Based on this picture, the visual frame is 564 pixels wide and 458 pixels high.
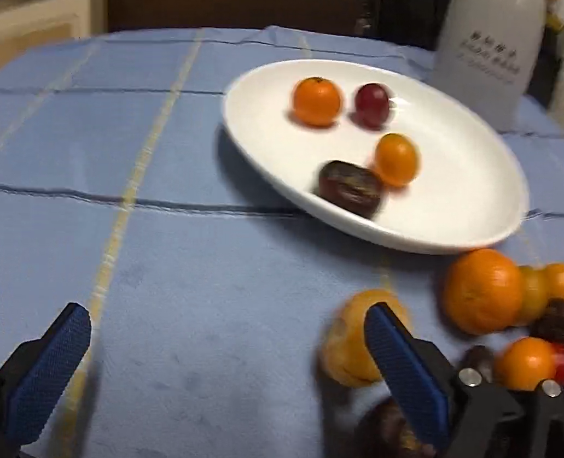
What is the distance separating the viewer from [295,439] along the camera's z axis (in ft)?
0.409

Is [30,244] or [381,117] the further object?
[381,117]

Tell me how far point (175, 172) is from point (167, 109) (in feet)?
0.316

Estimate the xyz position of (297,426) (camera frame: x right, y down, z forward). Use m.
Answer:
(0.010, 0.085, 0.129)

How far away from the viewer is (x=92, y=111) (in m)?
0.269

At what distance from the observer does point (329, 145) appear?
0.263 meters

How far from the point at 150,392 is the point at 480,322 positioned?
164 mm

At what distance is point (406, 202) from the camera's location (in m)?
0.231

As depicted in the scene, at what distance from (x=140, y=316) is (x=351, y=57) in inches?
17.65

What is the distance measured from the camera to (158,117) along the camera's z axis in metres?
0.271

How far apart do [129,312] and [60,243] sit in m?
0.068

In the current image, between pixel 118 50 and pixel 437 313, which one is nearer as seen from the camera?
pixel 437 313

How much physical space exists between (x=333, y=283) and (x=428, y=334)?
2.43 inches

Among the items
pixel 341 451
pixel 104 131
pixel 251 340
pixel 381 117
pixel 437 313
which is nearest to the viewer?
pixel 341 451

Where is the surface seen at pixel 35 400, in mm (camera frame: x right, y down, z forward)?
(-60, 45, 60)

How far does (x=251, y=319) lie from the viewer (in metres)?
0.161

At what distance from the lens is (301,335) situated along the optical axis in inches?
6.26

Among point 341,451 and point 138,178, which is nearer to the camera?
point 341,451

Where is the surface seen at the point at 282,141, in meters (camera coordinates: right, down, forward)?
(0.001, -0.067, 0.255)

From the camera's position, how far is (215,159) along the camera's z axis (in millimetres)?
239

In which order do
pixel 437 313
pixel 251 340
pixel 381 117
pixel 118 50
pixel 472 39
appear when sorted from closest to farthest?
pixel 251 340 → pixel 437 313 → pixel 381 117 → pixel 472 39 → pixel 118 50

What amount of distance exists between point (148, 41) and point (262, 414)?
1.617ft

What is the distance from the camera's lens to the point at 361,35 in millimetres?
1008
